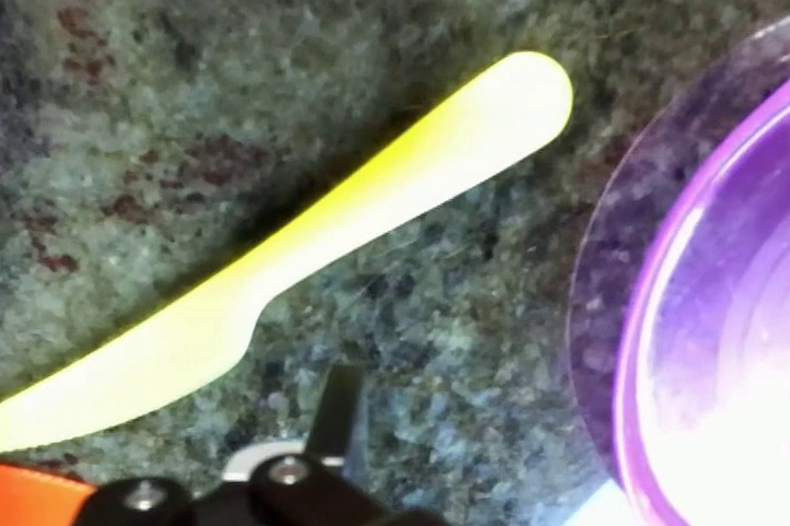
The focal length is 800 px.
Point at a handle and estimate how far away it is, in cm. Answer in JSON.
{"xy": [502, 115], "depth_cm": 18.9}
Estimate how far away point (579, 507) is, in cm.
23.6
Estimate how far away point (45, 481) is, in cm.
21.3
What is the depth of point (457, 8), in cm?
18.5
